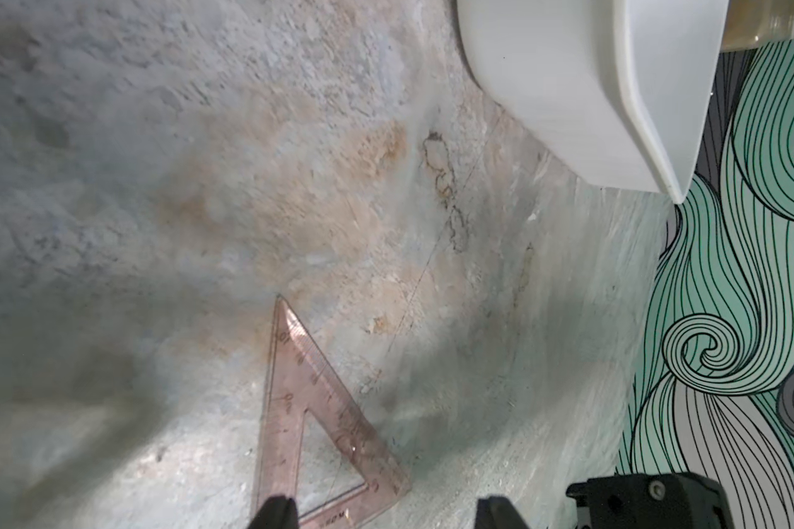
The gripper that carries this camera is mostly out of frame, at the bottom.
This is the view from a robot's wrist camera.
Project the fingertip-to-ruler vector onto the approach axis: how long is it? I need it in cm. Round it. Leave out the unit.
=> 5
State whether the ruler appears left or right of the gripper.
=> left
